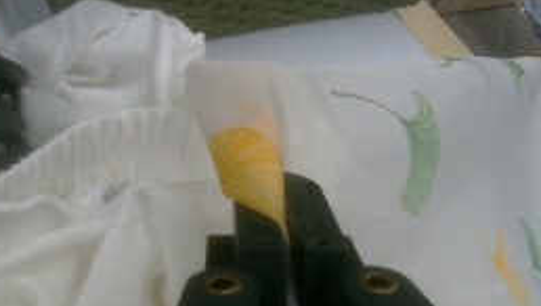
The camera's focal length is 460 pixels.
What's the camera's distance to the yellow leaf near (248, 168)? 11.0 centimetres.
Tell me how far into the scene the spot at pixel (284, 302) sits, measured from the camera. 8.1 centimetres.
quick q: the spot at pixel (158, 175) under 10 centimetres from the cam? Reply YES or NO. NO.
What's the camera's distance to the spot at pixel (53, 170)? 16.6 centimetres.
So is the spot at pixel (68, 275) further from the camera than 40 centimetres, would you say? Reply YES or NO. NO.
